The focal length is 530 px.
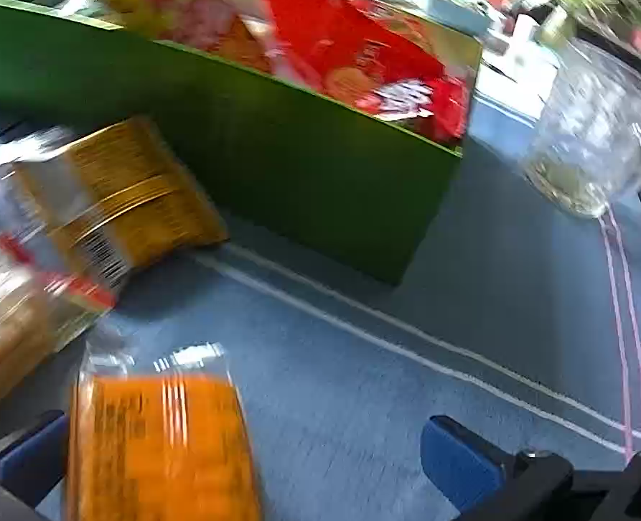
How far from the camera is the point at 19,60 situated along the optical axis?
20.7 cm

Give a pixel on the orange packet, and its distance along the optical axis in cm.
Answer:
(164, 459), 9.2 cm

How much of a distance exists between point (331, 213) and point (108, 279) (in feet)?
0.280

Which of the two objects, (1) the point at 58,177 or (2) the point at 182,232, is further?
(2) the point at 182,232

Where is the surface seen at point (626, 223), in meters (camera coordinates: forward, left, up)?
(0.326, -0.213, 0.028)

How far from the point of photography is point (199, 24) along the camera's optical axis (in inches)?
8.44

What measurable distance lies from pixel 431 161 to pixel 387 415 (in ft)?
0.277

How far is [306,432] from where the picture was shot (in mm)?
153

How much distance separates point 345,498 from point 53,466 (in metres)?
0.083

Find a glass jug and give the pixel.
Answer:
(594,136)

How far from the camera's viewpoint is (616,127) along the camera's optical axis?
0.265m

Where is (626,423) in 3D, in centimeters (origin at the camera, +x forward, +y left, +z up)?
(19.1, -13.2, -6.5)

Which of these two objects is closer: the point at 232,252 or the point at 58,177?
the point at 58,177

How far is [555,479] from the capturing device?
0.075m

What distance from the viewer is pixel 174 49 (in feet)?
0.597

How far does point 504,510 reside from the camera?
0.228 feet

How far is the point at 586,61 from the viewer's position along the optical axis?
261 mm

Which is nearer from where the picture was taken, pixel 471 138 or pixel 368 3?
pixel 368 3

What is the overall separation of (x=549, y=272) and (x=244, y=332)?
0.534 ft
